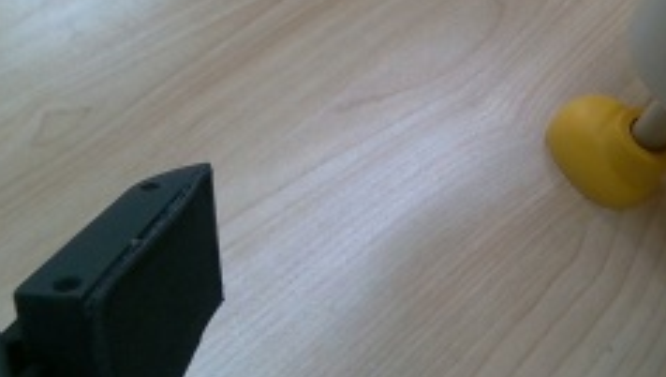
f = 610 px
Find the distance between the spot at pixel <495, 254> and the camera. Report lengths in inches. 8.1 in.
camera to the spot at pixel <248, 195> distance pls
Report lengths in inches. 8.3 in.
Say whether the thin stick near <656, 125> is located less than 10 in from the camera that shot this. (Y/N) Y.
The spot at pixel <54, 355> and the spot at pixel <380, 212>: which is further from the camera? The spot at pixel <380, 212>.
How far back from the lens is the spot at pixel <521, 80>? Report lengths in inches. 9.6 in.
Work out how far the spot at pixel <192, 136> is from the camera's viewpoint. Report lengths in inches. 8.6 in.
The spot at pixel <465, 102> — depth? Report lengths in inches. 9.3 in.
